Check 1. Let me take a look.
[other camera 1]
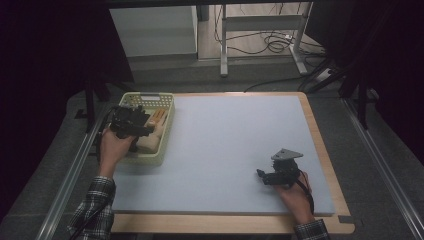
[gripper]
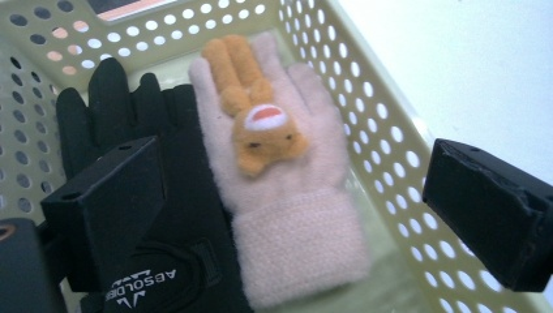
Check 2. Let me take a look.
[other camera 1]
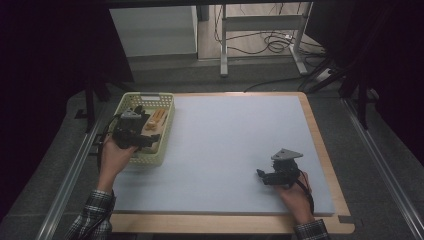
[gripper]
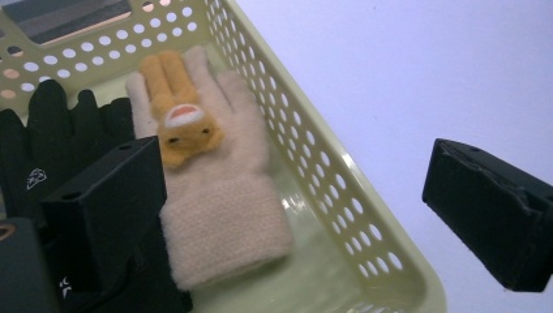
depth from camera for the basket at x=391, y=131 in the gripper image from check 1 0.150 m.
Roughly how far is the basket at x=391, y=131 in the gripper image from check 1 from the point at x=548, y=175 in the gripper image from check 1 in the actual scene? 0.154 m.
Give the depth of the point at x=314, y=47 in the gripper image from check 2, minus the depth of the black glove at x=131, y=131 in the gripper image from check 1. 0.097 m.
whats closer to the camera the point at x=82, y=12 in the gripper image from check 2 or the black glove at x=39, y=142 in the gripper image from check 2 The black glove at x=39, y=142 in the gripper image from check 2.
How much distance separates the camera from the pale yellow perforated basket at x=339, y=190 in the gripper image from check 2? 0.154 m.
